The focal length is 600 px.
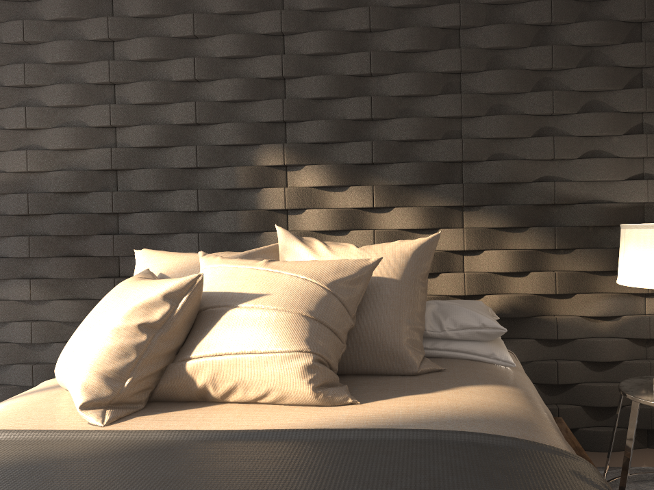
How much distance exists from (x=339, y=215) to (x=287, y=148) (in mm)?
381

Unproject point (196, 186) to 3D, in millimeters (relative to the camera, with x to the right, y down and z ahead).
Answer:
(-597, -271, 2856)

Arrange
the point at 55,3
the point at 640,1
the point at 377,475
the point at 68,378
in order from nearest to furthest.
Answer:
the point at 377,475 < the point at 68,378 < the point at 640,1 < the point at 55,3

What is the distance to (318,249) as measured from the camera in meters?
2.17

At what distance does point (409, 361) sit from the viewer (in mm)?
1951

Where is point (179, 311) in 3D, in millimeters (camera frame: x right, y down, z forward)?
(-413, 187, 1757)

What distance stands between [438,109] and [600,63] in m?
0.74

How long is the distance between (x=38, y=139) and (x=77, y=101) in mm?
275

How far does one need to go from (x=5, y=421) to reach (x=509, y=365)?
1.57m

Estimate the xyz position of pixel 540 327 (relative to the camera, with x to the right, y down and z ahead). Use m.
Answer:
(0.94, 0.37, 2.59)

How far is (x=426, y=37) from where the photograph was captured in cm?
262

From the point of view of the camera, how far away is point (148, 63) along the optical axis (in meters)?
2.87

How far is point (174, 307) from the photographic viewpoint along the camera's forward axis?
1755 mm

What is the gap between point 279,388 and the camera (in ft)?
5.50

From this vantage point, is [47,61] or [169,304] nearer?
[169,304]

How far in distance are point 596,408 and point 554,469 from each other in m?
1.57

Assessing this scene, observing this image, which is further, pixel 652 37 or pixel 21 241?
pixel 21 241

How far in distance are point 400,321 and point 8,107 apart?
7.11 feet

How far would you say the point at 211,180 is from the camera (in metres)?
2.84

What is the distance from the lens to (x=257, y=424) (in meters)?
1.56

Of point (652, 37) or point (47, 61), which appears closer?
point (652, 37)

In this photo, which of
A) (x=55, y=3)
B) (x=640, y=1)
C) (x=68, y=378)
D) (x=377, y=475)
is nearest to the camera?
(x=377, y=475)

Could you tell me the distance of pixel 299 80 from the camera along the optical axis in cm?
275
